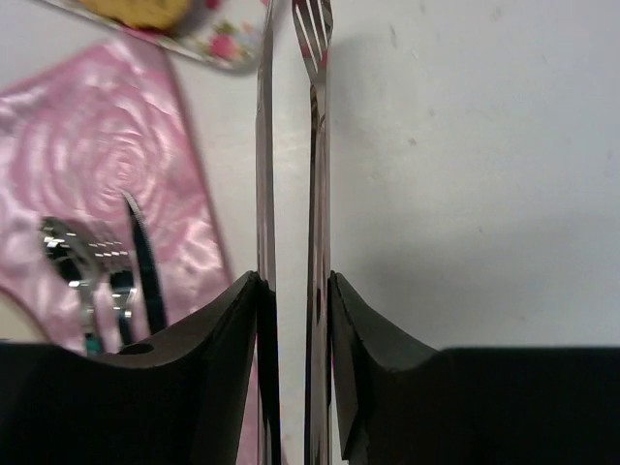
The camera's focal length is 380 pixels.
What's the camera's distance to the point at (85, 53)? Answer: The depth is 27 centimetres.
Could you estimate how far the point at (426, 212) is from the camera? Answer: 25 centimetres from the camera.
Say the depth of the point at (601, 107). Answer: Roughly 23 centimetres.
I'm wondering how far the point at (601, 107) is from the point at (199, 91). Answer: 26 centimetres
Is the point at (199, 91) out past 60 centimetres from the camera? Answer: no
